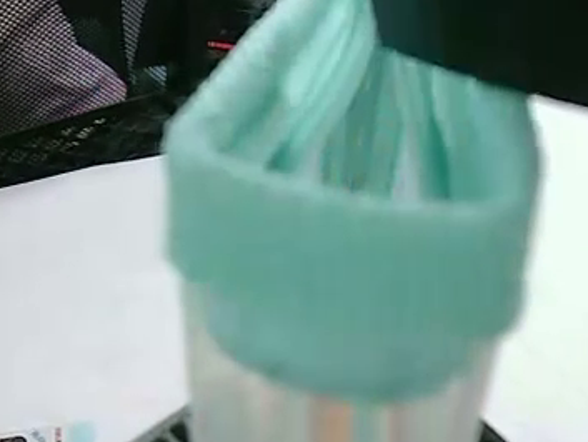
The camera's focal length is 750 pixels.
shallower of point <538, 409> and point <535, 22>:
point <535, 22>
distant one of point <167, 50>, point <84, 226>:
point <167, 50>
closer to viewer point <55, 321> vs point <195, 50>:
point <55, 321>
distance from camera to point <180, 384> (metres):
0.34
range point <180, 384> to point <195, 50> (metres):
0.41
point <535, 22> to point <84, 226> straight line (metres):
0.40
